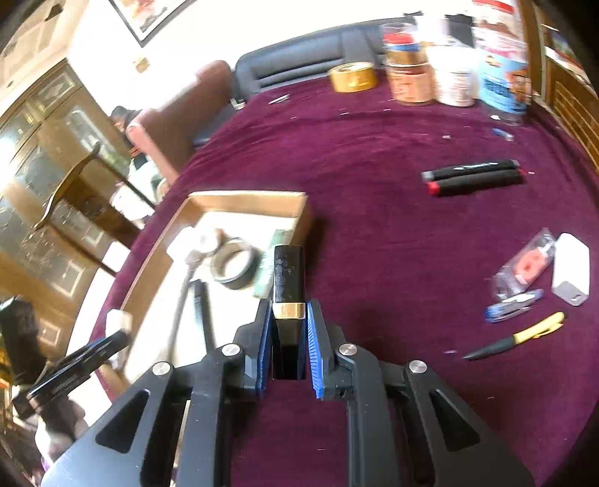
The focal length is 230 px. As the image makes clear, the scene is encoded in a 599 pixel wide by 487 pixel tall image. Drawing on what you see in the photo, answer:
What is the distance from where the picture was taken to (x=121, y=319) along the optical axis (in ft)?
0.619

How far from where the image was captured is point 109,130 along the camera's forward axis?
81.89 inches

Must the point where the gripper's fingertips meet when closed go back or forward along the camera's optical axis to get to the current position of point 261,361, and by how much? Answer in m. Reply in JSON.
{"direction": "back", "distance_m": 0.058}

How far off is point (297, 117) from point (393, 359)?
44.9 cm

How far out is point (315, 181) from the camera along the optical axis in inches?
11.41

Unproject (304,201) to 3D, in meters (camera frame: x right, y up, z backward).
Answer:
(0.017, 0.044, -0.226)

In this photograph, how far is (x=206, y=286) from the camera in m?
0.256

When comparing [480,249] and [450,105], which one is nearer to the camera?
[480,249]

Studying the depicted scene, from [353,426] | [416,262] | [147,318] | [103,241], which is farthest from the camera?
[103,241]

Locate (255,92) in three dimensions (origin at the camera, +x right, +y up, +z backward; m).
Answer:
(-0.223, 1.043, -1.315)

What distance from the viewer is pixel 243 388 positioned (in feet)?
0.199

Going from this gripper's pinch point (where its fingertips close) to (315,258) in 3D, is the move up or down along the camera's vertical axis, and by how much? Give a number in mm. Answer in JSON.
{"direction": "up", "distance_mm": 24}

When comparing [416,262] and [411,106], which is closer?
[416,262]

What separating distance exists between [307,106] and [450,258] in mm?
425

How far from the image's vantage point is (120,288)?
33.5 centimetres

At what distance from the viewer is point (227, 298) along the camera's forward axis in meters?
0.236

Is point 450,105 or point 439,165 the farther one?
point 450,105

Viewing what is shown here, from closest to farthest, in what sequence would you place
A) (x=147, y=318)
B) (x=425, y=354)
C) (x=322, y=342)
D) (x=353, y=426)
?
(x=353, y=426), (x=322, y=342), (x=425, y=354), (x=147, y=318)

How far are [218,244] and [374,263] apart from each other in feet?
0.550

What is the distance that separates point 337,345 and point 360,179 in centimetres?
22.8

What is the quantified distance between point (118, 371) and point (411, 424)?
0.358 metres

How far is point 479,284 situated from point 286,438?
0.680 ft

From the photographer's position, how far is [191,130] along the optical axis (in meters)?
1.263

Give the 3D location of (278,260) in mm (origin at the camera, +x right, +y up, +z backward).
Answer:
(-5, -8, -123)

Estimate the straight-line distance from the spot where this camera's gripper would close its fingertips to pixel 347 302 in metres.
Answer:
0.080

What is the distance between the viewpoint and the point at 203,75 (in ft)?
3.967

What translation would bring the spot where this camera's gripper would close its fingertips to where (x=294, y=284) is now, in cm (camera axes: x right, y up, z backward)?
(0.2, 1.7, 1.4)
